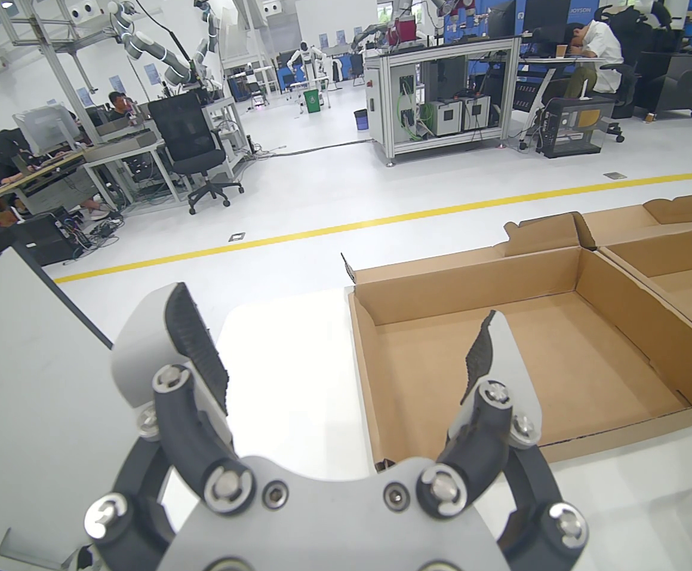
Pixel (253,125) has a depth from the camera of 5.2 m.
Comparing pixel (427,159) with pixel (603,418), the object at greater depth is pixel (427,159).
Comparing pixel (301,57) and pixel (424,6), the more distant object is pixel (301,57).
